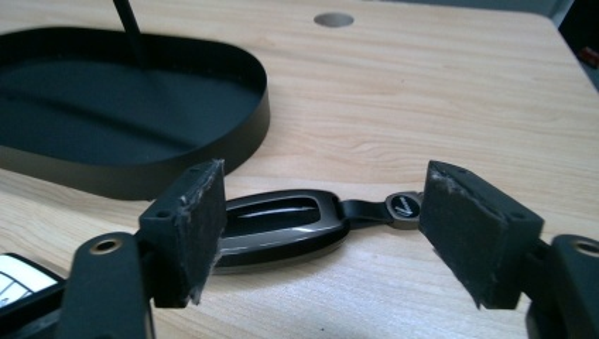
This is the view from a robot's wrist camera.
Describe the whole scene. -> A black tray with rounded ends and a dark rod rising from it sits on a pale wood-grain table with a round hole near the back. Between two dark gripper fingers is a glossy black oval object with a short strap ending in a round badge. Part of a white and black item shows at the lower left.
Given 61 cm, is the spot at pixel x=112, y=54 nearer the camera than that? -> yes
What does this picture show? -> It shows a gripper's dark fingers on either side of a glossy black object with a strap, on a light wooden table beside a black tray.
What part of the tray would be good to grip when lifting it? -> Its raised rim
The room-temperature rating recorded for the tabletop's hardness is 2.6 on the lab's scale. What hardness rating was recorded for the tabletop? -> 2.6 on the lab's scale
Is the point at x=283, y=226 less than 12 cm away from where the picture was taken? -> no
